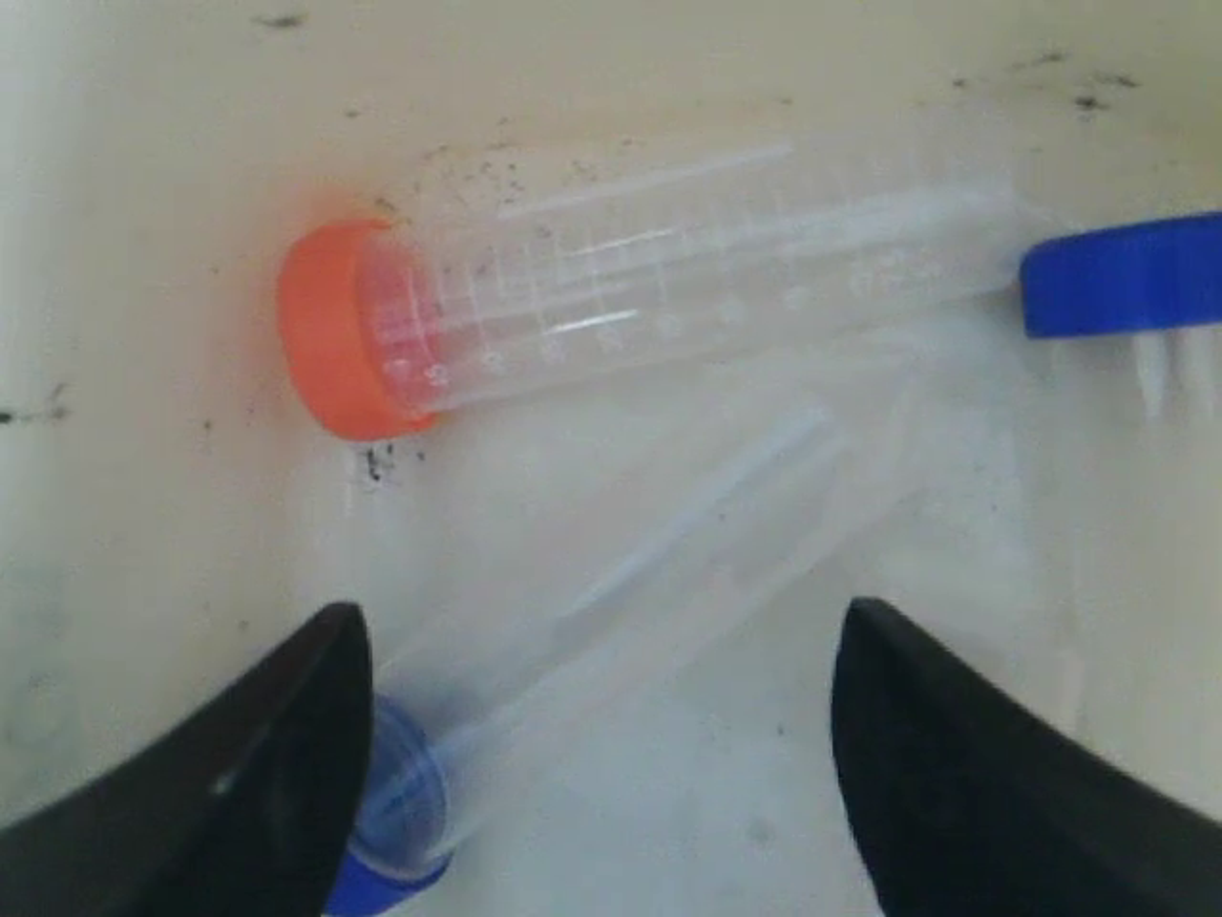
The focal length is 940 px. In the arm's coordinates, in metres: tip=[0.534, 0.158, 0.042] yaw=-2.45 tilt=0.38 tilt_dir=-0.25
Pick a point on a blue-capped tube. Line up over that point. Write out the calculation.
Blue-capped tube: pixel (631, 575)
Where the gripper would land: (655, 595)
Offset right in the picture ~ -0.005 m
Offset up in the picture ~ 0.004 m
Picture right, in the arm's axes = (cos(yaw), sin(yaw)) = (cos(-2.45), sin(-2.45)) = (-0.770, -0.638)
Picture up, in the arm's axes = (-sin(yaw), cos(yaw)) = (0.638, -0.770)
Move = offset right * picture right + offset up * picture up = -0.005 * (-0.770, -0.638) + 0.004 * (0.638, -0.770) = (0.006, 0.000) m
Target = tip + move = (0.534, 0.158) + (0.006, 0.000) = (0.540, 0.158) m
Distance to move = sqrt(0.006**2 + 0.000**2) = 0.006 m
Lined up before the move (within 0.02 m)? 0.006 < 0.02, so yes
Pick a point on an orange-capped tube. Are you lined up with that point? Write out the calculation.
Orange-capped tube: pixel (650, 287)
Where the gripper would land: (655, 595)
Offset right in the picture ~ -0.001 m
Offset up in the picture ~ 0.052 m
Picture right, in the arm's axes = (cos(yaw), sin(yaw)) = (cos(-2.45), sin(-2.45)) = (-0.770, -0.638)
Picture up, in the arm's axes = (-sin(yaw), cos(yaw)) = (0.638, -0.770)
Move = offset right * picture right + offset up * picture up = -0.001 * (-0.770, -0.638) + 0.052 * (0.638, -0.770) = (0.034, -0.039) m
Target = tip + move = (0.534, 0.158) + (0.034, -0.039) = (0.568, 0.119) m
Distance to move = sqrt(0.034**2 + (-0.039)**2) = 0.052 m
Lined up (within 0.02 m)? 0.052 >= 0.02, so no
